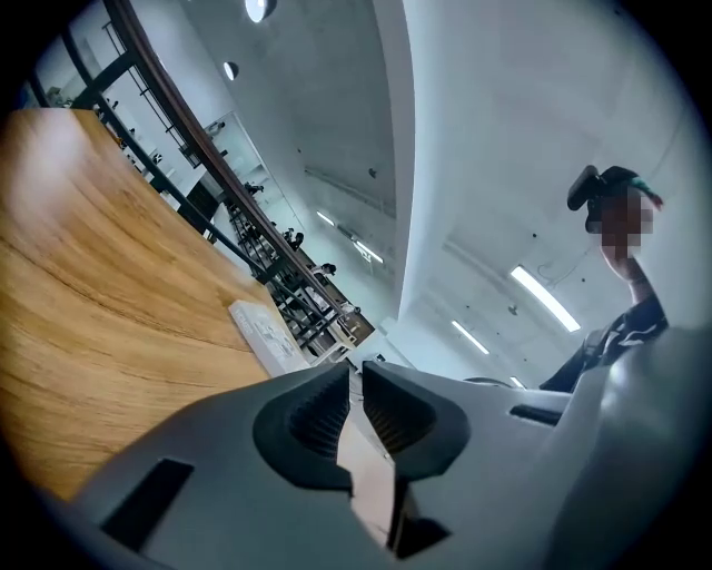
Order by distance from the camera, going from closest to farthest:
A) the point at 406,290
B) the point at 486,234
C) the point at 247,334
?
the point at 247,334 → the point at 486,234 → the point at 406,290

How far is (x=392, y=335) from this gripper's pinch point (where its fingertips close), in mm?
5588

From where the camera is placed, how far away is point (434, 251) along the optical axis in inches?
123.25

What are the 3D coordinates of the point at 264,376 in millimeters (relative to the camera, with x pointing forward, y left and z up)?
(325, 203, -216)

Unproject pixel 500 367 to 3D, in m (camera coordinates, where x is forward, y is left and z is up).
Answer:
(4.103, -4.757, -2.819)

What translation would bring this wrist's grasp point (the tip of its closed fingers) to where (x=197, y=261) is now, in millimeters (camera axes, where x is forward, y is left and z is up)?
(254, 440, 110)

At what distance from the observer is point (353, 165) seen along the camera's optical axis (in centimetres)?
371.1

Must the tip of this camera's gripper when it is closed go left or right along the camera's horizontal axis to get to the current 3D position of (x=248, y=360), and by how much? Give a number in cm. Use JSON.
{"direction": "left", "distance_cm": 24.4}

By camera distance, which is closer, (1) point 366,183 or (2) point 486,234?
(2) point 486,234

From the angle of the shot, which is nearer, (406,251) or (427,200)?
(427,200)

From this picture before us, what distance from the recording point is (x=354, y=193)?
4.395 m

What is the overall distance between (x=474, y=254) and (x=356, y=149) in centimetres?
341.3

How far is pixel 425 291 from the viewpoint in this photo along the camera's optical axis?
5.278m

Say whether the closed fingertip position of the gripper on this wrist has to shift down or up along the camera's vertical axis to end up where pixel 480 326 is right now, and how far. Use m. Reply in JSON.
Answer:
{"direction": "down", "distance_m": 1.260}

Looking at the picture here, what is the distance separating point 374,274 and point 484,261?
351.3 centimetres

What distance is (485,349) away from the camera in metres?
4.213

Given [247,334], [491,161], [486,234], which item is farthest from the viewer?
[486,234]

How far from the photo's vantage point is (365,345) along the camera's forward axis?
17.386ft

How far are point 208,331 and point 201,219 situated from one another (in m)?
0.616

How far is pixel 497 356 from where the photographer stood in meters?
4.059

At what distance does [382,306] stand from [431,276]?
6.042 feet

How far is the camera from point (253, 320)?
39.2 centimetres

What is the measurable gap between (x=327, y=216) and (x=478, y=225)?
16.119 feet

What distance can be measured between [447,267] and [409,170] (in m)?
3.151

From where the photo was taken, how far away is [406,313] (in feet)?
18.098

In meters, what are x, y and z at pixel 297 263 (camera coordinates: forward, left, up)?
(1.135, 0.392, 0.128)

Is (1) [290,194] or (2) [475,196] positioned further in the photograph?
(1) [290,194]
